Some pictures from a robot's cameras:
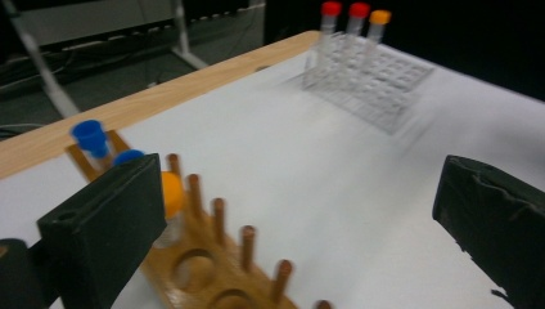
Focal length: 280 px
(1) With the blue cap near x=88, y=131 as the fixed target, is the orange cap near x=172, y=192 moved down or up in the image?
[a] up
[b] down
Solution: [a]
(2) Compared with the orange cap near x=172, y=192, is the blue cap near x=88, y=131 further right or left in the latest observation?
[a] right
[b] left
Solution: [b]
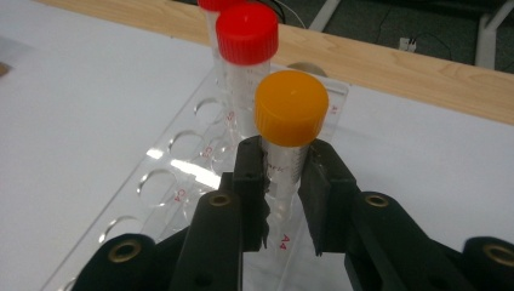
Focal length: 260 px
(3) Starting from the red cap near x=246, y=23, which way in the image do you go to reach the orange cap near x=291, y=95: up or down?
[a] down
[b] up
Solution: [a]
